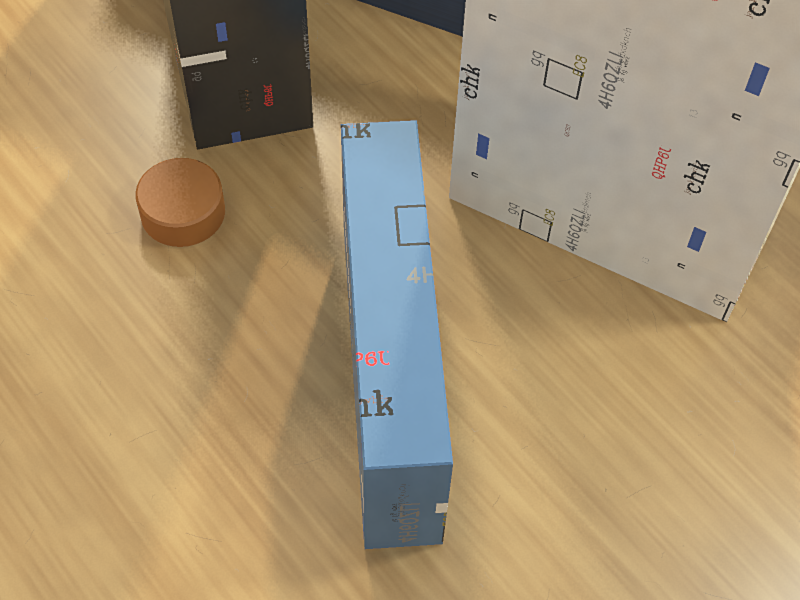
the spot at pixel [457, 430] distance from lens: 61.8 cm
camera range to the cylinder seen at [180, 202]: 65.9 cm
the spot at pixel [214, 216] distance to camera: 66.3 cm
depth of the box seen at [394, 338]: 54.2 cm
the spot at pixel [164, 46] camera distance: 74.1 cm
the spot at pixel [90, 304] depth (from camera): 65.0 cm
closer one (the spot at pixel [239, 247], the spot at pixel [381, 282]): The spot at pixel [381, 282]
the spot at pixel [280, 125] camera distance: 70.2 cm
